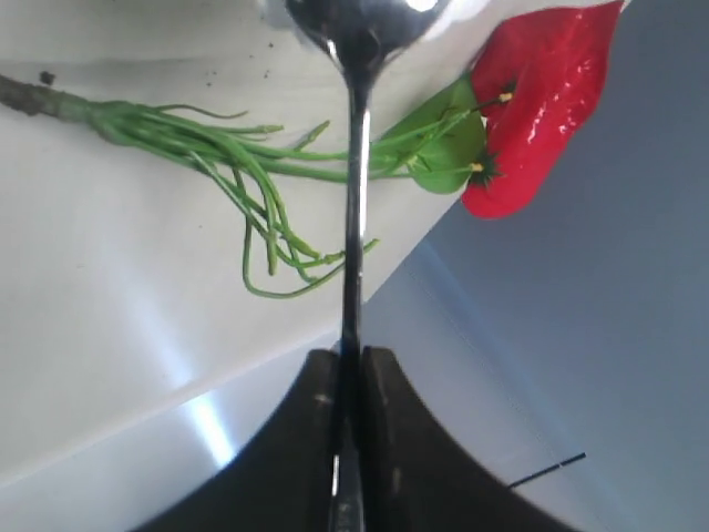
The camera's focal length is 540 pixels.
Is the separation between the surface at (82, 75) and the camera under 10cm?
No
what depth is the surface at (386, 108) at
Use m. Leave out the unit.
0.348
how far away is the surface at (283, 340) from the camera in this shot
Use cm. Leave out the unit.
66.0
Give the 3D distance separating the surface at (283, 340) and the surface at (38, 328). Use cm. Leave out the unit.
36.0
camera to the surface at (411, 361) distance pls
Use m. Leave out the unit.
1.158
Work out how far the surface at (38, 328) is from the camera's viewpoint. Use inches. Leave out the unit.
12.6
